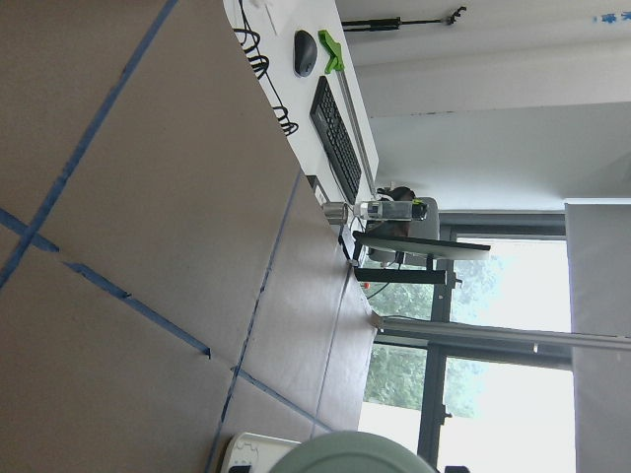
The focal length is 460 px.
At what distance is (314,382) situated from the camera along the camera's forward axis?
992mm

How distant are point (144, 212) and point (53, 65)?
0.535 ft

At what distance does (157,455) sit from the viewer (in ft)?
1.713

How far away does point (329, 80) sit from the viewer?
128.5 cm

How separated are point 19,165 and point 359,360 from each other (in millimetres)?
1117

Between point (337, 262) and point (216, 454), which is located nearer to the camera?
point (216, 454)

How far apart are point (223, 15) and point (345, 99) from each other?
0.838m

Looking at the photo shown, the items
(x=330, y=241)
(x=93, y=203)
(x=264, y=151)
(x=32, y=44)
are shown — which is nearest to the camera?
(x=32, y=44)

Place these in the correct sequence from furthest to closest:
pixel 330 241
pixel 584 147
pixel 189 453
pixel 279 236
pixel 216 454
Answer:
pixel 584 147
pixel 330 241
pixel 279 236
pixel 216 454
pixel 189 453

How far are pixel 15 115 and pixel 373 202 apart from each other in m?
1.362

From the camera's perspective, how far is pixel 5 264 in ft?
1.154

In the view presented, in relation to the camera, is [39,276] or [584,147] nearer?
[39,276]

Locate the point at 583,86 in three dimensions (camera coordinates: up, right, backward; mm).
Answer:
(727, 1269, -2171)

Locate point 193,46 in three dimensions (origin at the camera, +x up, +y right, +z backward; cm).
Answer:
(23.5, -14.9, -56.0)

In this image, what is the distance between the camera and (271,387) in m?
0.793

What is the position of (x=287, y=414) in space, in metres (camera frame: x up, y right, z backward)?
(-0.329, -0.054, -0.860)

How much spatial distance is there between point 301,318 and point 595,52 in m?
2.192

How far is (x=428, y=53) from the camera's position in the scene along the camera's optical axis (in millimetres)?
2484

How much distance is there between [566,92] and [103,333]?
2.374 m

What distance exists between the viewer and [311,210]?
0.938 metres

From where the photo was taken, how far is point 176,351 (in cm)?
55.0

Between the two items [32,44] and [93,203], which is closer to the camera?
[32,44]

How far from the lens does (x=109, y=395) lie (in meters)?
0.453
